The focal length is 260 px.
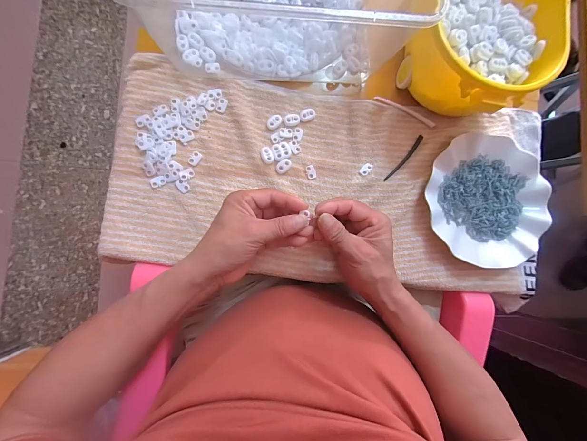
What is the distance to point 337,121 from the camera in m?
0.37

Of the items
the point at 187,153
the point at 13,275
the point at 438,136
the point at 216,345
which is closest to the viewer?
the point at 216,345

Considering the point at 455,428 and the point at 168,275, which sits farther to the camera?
the point at 455,428

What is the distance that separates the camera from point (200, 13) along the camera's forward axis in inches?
13.51

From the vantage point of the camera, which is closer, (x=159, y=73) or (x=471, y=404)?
(x=471, y=404)

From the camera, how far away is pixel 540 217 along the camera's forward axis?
1.253ft

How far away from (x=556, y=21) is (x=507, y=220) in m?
0.24

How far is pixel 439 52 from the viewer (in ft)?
0.96

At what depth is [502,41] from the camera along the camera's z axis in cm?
32.7

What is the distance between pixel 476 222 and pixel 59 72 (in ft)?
3.81

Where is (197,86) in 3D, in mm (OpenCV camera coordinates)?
(-128, -177, 352)

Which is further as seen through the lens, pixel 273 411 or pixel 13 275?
pixel 13 275

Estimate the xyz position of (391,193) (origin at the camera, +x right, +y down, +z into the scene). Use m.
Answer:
(0.137, -0.038, 0.372)

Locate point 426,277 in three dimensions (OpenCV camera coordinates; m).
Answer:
(0.187, 0.080, 0.372)

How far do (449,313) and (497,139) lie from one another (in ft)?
0.87

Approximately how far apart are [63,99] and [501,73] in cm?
108.3

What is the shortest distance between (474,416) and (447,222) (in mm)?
230

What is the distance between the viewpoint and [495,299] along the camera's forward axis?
43.2 centimetres

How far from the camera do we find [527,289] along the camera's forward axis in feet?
1.28

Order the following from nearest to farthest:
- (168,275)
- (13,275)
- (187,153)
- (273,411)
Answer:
(273,411)
(168,275)
(187,153)
(13,275)

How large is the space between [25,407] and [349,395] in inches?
11.71

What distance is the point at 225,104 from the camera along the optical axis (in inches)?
13.87

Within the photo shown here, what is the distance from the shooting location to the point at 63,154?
79.0cm
